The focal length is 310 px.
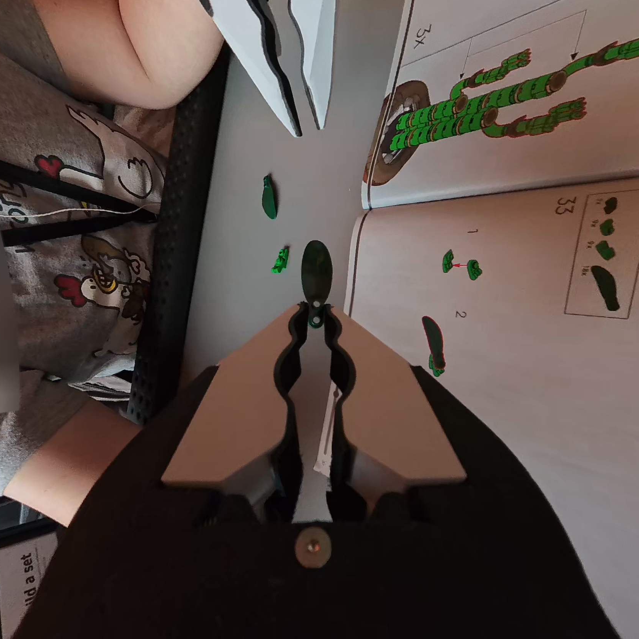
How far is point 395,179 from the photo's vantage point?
8.16 inches

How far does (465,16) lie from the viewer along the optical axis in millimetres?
198

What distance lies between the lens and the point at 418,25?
220 mm

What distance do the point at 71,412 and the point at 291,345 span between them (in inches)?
11.82

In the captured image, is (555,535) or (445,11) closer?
(555,535)

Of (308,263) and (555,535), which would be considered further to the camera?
(308,263)

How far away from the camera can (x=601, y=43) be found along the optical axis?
0.487 feet

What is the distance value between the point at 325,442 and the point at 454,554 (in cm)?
18.3

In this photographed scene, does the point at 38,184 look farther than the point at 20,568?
No

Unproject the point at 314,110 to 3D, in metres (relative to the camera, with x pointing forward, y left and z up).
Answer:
(0.177, 0.003, 0.116)

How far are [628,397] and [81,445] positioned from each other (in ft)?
1.238

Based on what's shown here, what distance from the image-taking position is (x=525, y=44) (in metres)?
0.172

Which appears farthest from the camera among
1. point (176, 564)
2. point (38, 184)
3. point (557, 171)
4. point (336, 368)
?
point (38, 184)

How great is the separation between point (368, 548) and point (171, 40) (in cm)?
46.4

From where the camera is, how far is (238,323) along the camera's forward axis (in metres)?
0.310

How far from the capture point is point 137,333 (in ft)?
1.332

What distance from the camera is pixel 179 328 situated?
372 mm

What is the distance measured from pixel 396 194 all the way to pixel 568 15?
0.110 metres

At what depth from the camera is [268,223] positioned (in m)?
0.300

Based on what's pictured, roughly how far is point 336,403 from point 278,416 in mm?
148

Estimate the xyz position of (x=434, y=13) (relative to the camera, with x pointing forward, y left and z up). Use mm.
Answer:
(213, -76, 200)

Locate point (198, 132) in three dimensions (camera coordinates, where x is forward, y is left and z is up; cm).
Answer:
(37.8, 14.5, 22.2)

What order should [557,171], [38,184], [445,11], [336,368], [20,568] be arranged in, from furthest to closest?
[20,568] > [38,184] > [445,11] > [557,171] > [336,368]
